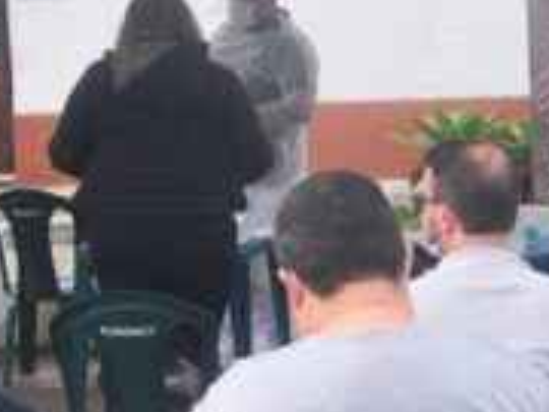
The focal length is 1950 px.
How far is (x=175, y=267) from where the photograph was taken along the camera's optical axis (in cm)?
583

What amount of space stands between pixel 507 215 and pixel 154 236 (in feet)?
7.75

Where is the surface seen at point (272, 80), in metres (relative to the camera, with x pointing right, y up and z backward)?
(-0.01, 0.47, -7.30)

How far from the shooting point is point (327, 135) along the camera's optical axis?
1343 cm

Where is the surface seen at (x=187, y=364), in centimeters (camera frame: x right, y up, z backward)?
(-24, -44, -543)

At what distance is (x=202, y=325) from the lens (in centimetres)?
505

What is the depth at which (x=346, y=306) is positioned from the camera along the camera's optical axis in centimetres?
289

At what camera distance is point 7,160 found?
47.0 feet

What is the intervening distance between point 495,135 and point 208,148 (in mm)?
6972

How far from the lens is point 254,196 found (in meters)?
7.30

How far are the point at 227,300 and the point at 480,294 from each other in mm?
2677

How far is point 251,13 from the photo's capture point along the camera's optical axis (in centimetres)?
734

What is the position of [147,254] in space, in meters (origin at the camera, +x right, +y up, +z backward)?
(-0.38, -0.15, -5.82)

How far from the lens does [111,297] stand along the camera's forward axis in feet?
16.0

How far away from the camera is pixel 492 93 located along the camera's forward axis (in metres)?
13.1
